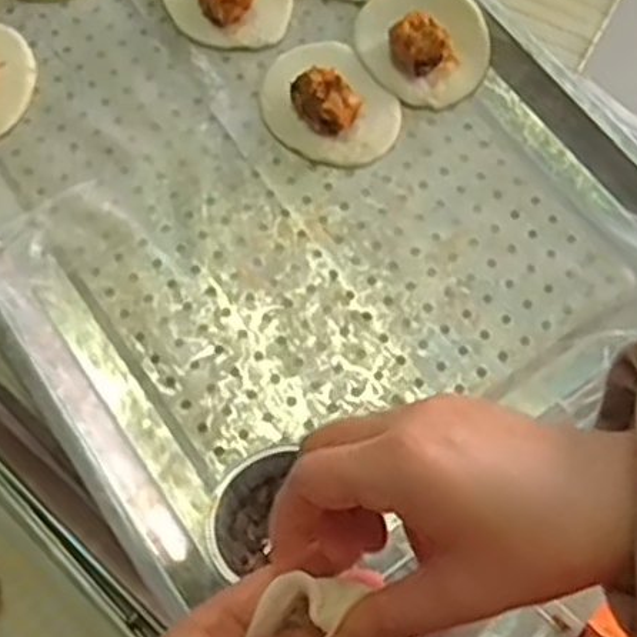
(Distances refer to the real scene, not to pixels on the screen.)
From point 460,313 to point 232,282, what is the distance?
0.141 m

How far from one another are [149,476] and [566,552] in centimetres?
28.7

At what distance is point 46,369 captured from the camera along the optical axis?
0.546m

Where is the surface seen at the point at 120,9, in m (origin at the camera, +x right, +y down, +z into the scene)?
(-0.136, -0.213, 0.642)

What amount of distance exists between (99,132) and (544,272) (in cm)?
29.9

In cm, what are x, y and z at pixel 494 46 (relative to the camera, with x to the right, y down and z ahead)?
(11.8, -18.2, 62.1)

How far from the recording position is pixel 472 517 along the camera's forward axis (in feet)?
1.016

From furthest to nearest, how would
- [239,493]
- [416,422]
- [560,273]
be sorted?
[560,273]
[239,493]
[416,422]

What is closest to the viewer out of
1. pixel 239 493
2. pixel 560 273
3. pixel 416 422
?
pixel 416 422

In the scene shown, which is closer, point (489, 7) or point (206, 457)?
point (206, 457)

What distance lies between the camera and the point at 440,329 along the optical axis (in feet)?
1.869

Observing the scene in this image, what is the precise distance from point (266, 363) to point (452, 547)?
0.265 meters

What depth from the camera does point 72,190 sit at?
0.594 metres

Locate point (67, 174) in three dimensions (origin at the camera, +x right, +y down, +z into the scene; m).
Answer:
(-0.159, -0.092, 0.600)

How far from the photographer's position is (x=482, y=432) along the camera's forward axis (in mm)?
325

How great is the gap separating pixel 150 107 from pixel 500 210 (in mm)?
238

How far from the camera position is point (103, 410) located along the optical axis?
1.783 ft

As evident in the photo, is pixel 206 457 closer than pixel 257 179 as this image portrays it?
Yes

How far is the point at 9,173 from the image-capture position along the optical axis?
0.602m

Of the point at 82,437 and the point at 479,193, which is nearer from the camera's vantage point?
the point at 82,437

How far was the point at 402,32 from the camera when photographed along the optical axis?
60.1cm

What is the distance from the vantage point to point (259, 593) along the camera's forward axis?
1.179ft

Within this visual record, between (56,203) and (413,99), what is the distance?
0.785ft
